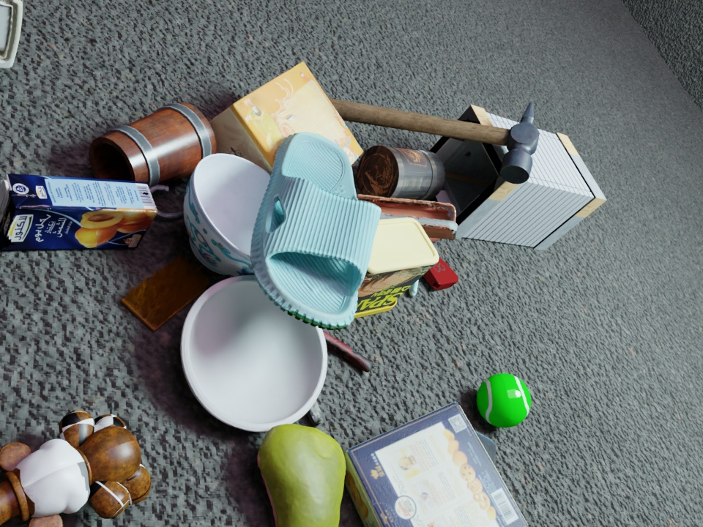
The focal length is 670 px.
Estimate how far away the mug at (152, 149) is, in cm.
71.7
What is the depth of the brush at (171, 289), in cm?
67.7
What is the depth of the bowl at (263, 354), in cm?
64.7
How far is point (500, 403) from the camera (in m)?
0.787
